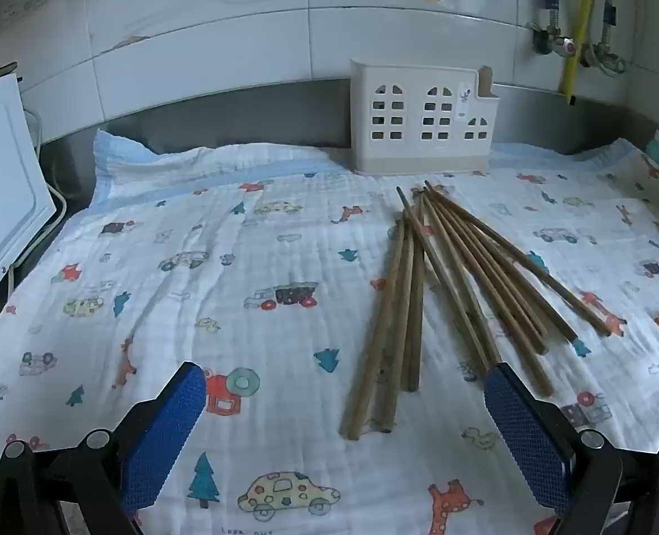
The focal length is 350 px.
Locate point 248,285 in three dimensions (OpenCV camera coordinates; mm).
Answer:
(-65, 15, 272)

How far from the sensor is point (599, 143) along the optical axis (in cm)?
50.1

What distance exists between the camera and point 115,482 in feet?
0.182

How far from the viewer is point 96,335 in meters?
0.231

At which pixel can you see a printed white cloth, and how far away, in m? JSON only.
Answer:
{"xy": [231, 254], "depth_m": 0.306}

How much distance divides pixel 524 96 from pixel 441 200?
0.303 m

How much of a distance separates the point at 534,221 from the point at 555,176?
0.557ft

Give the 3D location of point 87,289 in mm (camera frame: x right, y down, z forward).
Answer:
(-238, 21, 278)

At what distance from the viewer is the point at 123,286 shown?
27.8 centimetres

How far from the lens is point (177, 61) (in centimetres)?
39.1

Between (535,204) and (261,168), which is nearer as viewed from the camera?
(535,204)

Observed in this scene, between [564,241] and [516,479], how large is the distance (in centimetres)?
25.7

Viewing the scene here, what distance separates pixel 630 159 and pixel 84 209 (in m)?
0.887

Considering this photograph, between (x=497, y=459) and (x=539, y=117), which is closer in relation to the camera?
(x=497, y=459)

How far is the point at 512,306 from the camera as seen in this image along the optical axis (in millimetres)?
232

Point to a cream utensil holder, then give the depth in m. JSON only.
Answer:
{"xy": [421, 122], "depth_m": 0.377}

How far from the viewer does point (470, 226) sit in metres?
0.313

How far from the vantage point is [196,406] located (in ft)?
0.333

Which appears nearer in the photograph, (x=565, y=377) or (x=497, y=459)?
(x=497, y=459)
